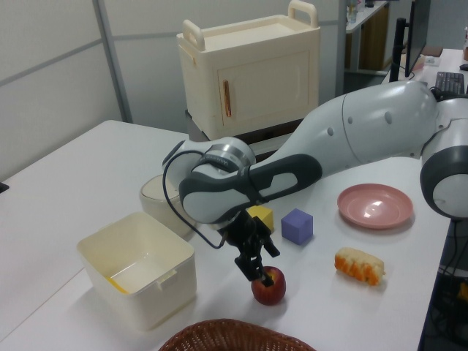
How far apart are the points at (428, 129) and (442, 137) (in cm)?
2.0
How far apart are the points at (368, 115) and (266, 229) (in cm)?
45.1
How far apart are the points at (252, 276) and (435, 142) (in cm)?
45.6
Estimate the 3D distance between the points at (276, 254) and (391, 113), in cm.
50.0
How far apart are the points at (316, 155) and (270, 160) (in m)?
0.070
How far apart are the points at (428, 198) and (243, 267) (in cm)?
41.5
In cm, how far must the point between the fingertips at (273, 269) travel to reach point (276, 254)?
4.4
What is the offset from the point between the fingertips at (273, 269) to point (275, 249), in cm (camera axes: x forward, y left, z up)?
2.6, -0.6, 3.9
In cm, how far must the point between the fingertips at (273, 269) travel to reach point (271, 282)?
5.1
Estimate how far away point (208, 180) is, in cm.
72.7
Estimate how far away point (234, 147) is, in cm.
79.8
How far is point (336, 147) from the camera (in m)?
0.644
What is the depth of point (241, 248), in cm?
90.9
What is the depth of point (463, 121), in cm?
59.6
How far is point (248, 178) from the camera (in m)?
0.686
